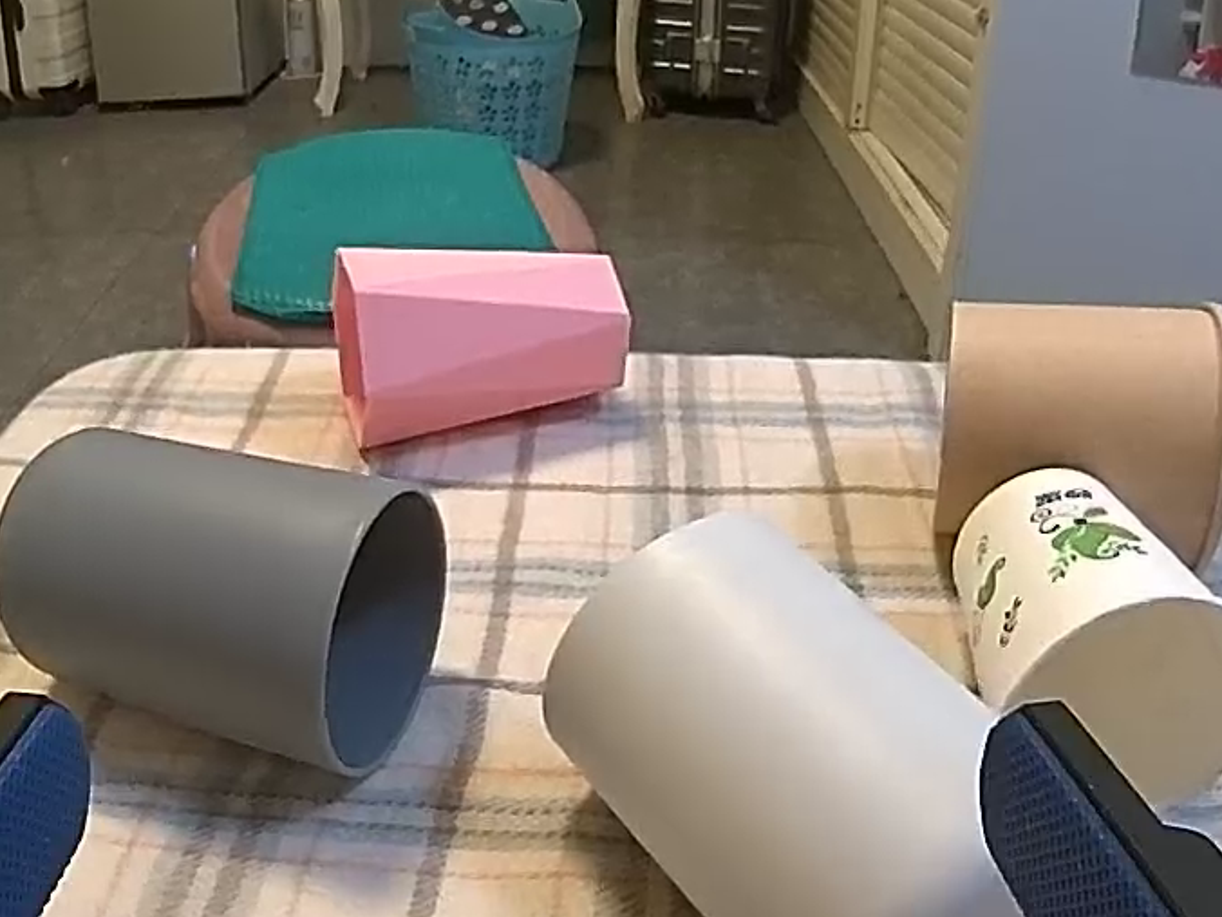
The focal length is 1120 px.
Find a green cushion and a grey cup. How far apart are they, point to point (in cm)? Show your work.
Green cushion: at (385, 189), depth ≈ 73.0 cm
Grey cup: at (264, 605), depth ≈ 23.2 cm
Gap in the image plane ≈ 18.6 cm
Depth gap = 73.0 − 23.2 = 49.8 cm
Distance = √(gap in the image plane² + depth gap²) = √(18.6² + 49.8²) = 53.2 cm
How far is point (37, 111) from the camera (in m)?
2.67
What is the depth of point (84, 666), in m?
0.25
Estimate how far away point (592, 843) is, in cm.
24.5
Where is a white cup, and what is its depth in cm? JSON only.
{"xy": [1078, 612], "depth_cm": 21.4}
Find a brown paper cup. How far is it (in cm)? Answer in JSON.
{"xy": [1118, 391], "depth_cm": 28.6}
